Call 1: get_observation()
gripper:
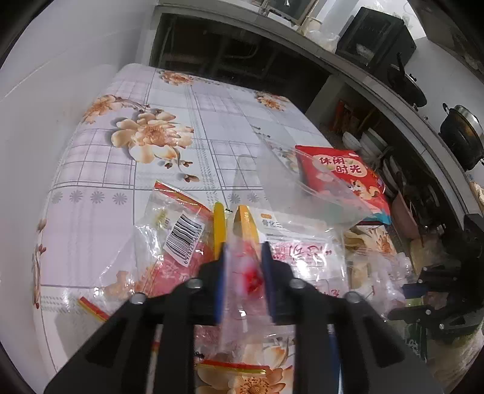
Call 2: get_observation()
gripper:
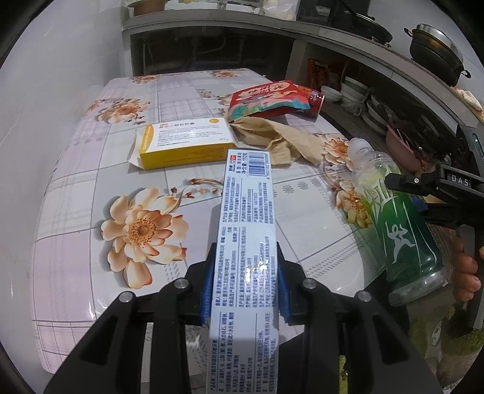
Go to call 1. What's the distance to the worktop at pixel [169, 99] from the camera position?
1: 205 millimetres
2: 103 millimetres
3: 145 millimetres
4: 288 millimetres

4

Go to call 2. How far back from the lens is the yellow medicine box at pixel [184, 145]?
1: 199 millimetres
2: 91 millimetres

1

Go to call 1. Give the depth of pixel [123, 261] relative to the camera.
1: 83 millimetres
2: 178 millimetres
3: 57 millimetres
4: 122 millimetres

4

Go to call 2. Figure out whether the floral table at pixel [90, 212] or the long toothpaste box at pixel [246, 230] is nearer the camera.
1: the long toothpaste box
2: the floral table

1

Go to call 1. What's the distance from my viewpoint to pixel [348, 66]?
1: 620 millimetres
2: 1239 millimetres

1

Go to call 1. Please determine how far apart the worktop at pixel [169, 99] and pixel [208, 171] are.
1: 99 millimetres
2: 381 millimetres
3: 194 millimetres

3

